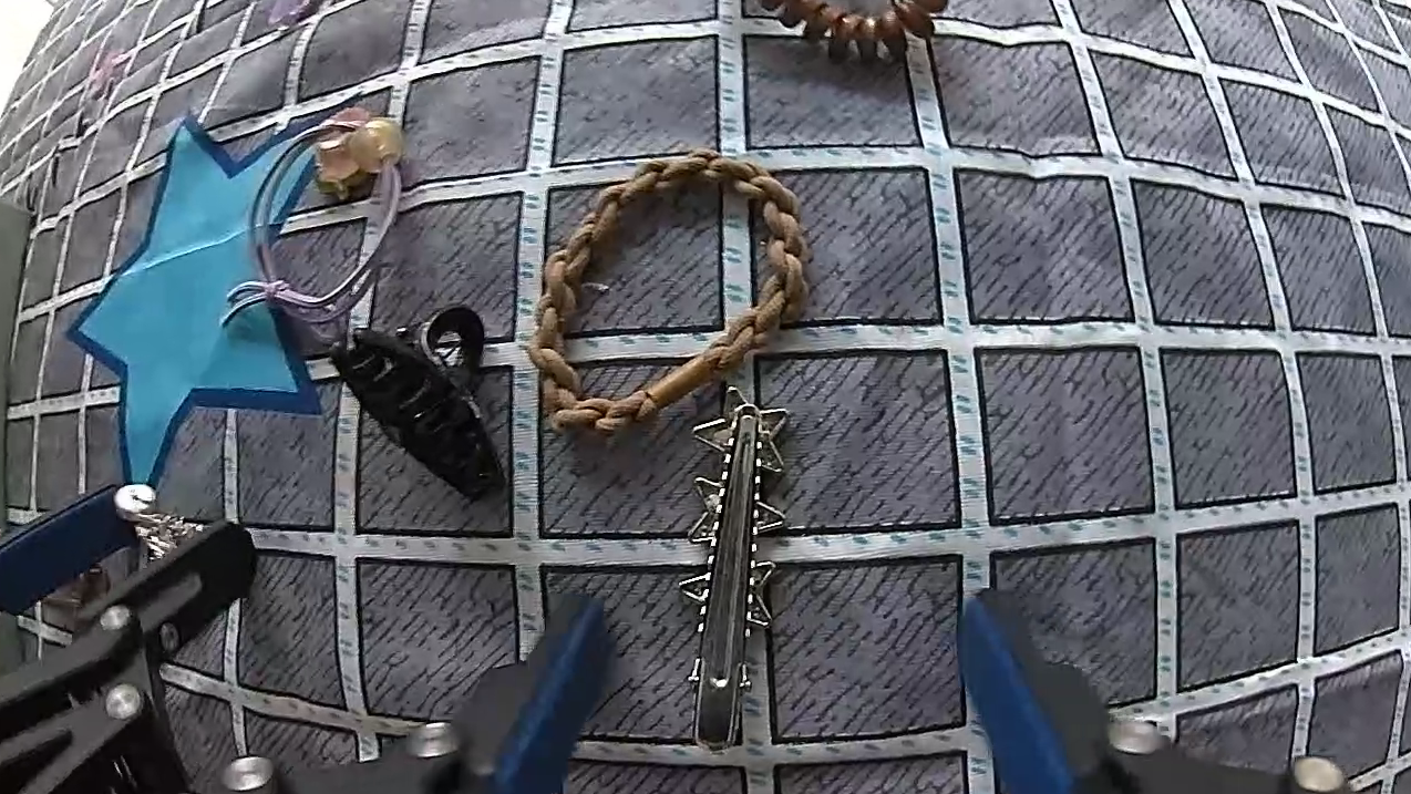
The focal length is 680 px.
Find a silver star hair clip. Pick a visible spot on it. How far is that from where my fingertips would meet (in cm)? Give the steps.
Where the fingertips would meet: pixel (785, 620), depth ≈ 12.9 cm
Silver star hair clip: pixel (728, 594), depth ≈ 12.1 cm
Ahead = object depth - fingertip depth = 12.1 - 12.9 = -0.8 cm
Right of the fingertips ≈ -1.0 cm
Down from the fingertips ≈ -0.7 cm
Distance = √(ahead² + right² + down²) = √((-0.8)² + (-1.0)² + (-0.7)²) = 1.5 cm
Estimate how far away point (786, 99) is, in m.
0.139
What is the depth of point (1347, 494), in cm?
12.5
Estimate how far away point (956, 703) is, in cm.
12.1
